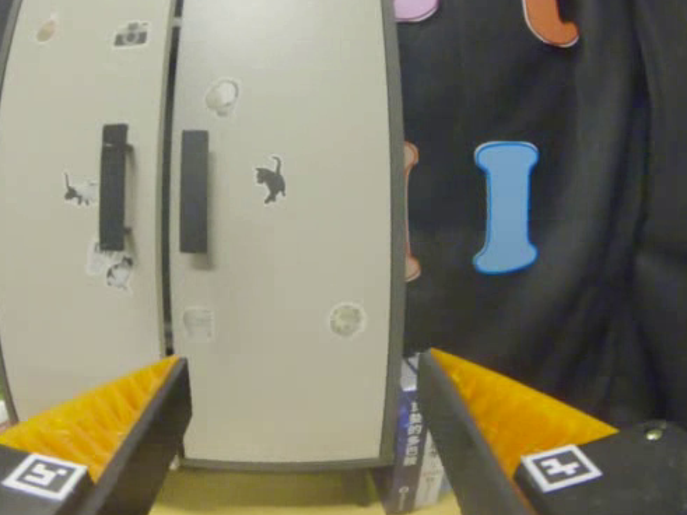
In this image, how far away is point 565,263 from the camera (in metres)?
0.95

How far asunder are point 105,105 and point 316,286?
0.34 metres

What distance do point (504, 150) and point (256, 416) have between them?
74.8 cm

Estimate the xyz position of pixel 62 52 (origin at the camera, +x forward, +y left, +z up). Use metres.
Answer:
(0.418, 0.349, 0.274)

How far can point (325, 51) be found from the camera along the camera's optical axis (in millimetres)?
472

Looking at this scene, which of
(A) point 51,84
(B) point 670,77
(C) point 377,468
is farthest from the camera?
(B) point 670,77

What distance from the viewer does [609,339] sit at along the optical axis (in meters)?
1.02

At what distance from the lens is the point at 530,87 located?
871mm

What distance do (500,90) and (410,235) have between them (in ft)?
1.33

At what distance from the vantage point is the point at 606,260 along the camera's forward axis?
0.96 meters

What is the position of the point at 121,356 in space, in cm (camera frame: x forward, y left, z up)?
(47.7, 25.6, -14.4)

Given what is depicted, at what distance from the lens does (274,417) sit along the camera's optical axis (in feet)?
1.73

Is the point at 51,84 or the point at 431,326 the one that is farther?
the point at 431,326

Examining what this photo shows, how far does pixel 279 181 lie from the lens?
48.4cm

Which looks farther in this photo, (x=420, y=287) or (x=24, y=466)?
(x=420, y=287)

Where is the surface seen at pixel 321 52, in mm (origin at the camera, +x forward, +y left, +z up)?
(471, 23, 269)

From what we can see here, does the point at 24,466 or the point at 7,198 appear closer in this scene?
the point at 24,466

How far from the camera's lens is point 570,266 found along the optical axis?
950 millimetres

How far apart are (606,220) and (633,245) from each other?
0.13 m

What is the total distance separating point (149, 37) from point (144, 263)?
0.30 metres

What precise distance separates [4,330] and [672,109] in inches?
54.06

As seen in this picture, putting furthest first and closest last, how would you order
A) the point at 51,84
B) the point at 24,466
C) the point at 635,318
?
the point at 635,318 > the point at 51,84 > the point at 24,466

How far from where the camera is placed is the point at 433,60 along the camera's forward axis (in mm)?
833
